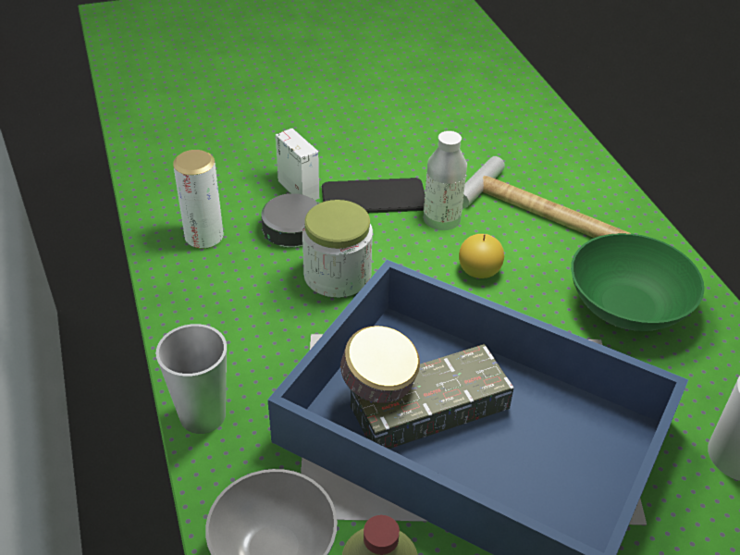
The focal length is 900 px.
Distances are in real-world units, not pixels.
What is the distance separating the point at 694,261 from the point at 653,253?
85 millimetres

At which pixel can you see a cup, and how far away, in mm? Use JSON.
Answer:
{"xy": [196, 388], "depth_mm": 945}

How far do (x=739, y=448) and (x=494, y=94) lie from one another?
79.4cm

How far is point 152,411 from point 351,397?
44.46 inches

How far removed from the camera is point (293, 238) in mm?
1228

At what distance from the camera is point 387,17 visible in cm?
174.4

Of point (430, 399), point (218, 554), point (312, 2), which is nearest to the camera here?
point (218, 554)

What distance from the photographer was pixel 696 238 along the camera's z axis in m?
2.52

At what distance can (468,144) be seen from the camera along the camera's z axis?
1435mm

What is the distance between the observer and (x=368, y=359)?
38.64 inches

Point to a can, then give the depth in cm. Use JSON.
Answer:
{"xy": [286, 219], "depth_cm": 123.5}

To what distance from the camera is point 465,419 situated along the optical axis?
1.02 meters

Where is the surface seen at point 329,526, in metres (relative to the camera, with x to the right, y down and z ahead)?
(-0.040, 0.248, 0.893)

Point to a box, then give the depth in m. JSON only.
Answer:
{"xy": [297, 164], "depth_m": 1.274}

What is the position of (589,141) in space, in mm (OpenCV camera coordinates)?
(354, -219, 1448)

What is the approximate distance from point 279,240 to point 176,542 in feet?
2.80

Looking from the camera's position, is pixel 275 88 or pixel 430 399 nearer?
pixel 430 399

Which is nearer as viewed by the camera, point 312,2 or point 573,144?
point 573,144

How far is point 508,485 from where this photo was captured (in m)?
0.97

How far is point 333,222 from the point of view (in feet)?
3.71
